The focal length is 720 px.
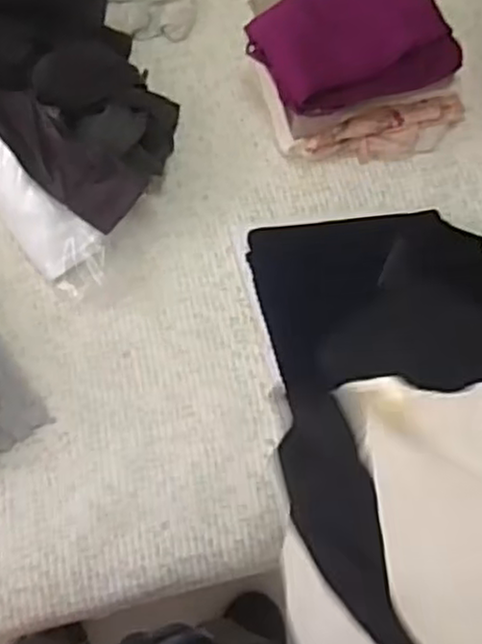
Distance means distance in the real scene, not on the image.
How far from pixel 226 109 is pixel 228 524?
573 mm

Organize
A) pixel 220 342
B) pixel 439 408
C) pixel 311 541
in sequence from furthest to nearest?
1. pixel 220 342
2. pixel 311 541
3. pixel 439 408

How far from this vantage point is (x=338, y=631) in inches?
20.11

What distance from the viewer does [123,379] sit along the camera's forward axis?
93.8 centimetres

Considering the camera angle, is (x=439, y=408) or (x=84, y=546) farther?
(x=84, y=546)

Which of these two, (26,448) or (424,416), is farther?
(26,448)

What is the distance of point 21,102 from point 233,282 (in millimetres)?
370

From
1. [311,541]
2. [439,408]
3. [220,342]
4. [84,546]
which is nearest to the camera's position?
[439,408]

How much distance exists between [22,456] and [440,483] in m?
0.569

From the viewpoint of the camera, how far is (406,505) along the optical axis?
51.3 cm

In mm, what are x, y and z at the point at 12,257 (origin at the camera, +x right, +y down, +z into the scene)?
(-314, -87, 954)

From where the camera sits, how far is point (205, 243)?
3.270 feet

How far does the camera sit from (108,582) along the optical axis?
2.904 ft

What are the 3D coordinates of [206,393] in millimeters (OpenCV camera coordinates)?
(-46, 89, 948)

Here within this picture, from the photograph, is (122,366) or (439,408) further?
(122,366)

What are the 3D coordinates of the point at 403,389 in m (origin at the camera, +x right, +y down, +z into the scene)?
(0.114, 0.045, 0.541)

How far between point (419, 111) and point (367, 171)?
0.366 ft

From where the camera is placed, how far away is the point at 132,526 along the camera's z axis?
89.5 centimetres

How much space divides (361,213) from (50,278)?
1.470ft

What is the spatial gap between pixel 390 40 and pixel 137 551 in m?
0.692

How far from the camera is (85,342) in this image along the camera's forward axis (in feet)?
3.092

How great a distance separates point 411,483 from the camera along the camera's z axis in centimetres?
51.3

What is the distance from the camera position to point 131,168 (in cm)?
88.3
